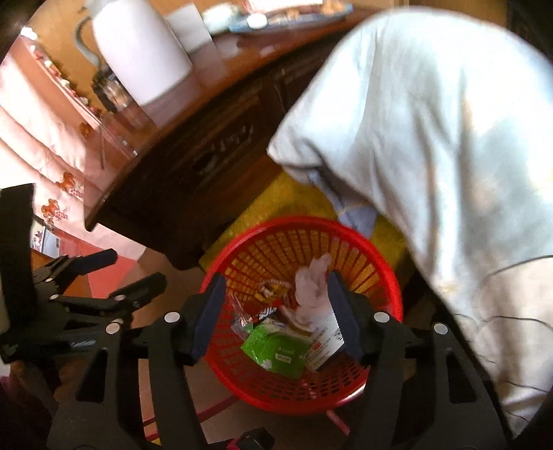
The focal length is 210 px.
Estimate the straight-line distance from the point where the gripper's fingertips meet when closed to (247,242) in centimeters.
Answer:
11.6

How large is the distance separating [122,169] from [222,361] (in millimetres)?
279

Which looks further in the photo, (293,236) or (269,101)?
(269,101)

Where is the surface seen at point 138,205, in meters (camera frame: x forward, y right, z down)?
(0.287, -0.221, -0.025)

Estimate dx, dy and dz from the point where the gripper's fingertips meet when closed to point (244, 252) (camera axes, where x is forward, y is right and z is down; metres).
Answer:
(0.120, -0.040, 0.001)

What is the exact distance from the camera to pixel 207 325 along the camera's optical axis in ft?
0.267

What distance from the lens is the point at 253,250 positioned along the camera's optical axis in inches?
10.04

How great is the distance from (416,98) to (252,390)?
271 millimetres

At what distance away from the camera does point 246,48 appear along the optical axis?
0.308m

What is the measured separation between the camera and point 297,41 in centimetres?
28.4

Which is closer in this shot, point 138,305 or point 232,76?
point 138,305

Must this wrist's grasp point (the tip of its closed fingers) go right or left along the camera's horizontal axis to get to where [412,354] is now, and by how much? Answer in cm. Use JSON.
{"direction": "right", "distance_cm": 5.2}

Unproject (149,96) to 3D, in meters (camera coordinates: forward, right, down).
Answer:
(0.298, -0.242, -0.236)

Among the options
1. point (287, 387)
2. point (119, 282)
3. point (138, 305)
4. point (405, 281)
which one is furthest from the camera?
point (119, 282)

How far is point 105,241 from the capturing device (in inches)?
27.35

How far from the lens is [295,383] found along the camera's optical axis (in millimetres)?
198

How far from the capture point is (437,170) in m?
0.083

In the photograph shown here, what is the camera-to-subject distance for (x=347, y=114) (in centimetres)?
13.1

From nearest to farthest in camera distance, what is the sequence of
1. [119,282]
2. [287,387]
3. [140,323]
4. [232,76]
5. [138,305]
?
1. [138,305]
2. [287,387]
3. [232,76]
4. [140,323]
5. [119,282]

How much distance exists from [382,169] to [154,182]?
0.306 meters

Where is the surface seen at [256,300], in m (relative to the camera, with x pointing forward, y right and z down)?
(0.275, -0.028, 0.108)

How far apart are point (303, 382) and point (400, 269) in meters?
0.261

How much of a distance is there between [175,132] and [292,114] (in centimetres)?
18.5

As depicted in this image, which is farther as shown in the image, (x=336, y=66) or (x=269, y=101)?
(x=269, y=101)

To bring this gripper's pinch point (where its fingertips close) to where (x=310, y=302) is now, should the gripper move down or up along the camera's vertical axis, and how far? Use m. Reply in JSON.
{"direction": "down", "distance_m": 0.062}

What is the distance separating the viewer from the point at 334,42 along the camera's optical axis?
0.325 m

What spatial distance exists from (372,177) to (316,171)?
0.373 feet
